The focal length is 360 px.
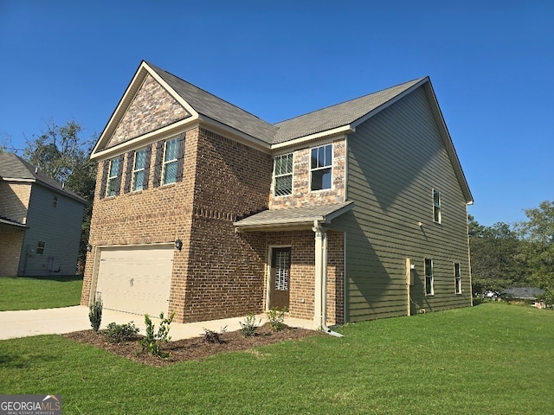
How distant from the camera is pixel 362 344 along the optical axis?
739 centimetres

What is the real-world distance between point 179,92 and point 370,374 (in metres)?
9.79

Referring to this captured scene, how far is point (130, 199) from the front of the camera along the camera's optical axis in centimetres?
1255

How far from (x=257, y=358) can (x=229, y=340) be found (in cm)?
143

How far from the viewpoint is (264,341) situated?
730cm

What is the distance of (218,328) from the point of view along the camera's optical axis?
8.67 meters

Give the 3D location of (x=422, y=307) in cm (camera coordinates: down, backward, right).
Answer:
(384, -1370, 560)

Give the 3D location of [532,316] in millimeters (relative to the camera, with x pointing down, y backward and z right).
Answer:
(4436, -14453, 10363)

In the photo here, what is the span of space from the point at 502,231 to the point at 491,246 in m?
20.3

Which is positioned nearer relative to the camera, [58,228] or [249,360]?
[249,360]

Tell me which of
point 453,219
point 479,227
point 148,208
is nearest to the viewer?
point 148,208

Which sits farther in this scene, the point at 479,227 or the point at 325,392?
the point at 479,227

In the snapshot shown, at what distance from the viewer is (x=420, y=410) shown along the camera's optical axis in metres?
4.12

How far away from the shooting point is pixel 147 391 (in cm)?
440

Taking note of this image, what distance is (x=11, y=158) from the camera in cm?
2459

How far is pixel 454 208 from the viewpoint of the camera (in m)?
17.6

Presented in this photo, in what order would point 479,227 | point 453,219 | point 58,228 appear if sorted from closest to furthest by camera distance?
point 453,219 < point 58,228 < point 479,227

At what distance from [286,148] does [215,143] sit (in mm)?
2521

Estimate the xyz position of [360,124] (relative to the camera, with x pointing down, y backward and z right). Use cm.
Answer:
(-263, -1135, 266)

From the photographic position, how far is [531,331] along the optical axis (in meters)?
10.3

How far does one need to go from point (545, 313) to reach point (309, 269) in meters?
13.4

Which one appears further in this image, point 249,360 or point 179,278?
point 179,278

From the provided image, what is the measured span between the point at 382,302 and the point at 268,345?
5.58 m
